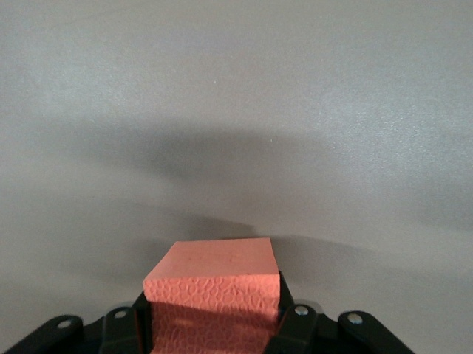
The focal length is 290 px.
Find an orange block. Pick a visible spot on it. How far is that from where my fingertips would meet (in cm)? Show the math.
Where the fingertips would meet: pixel (219, 282), depth ~ 16.4 cm
Orange block: pixel (212, 290), depth ~ 11.8 cm
Ahead = object depth - fingertip depth = 11.8 - 16.4 = -4.6 cm
Right of the fingertips ~ 0.0 cm
Down from the fingertips ~ -1.3 cm
Distance = sqrt(ahead**2 + right**2 + down**2) = sqrt((-4.6)**2 + 0.0**2 + (-1.3)**2) = 4.8 cm
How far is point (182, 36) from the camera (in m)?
0.196
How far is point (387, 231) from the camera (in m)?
0.190
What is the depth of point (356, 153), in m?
0.187
